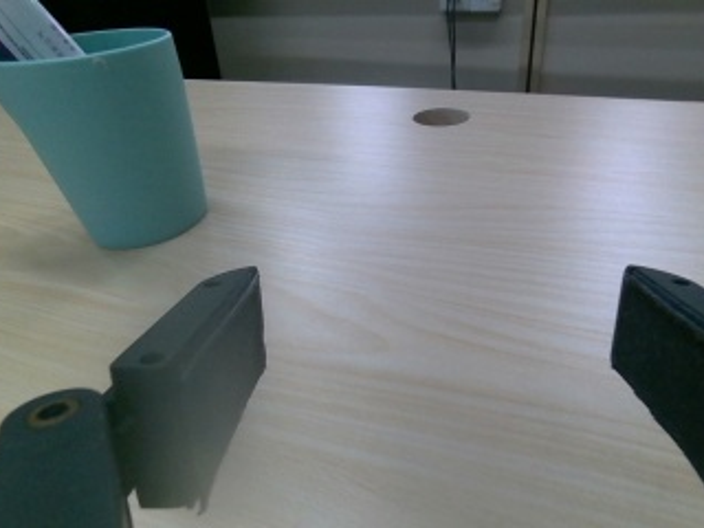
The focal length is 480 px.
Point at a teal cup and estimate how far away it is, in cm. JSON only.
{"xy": [95, 104], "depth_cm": 21.3}
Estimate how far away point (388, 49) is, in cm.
142.9
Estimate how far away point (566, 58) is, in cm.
129.7
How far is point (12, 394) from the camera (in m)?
0.181
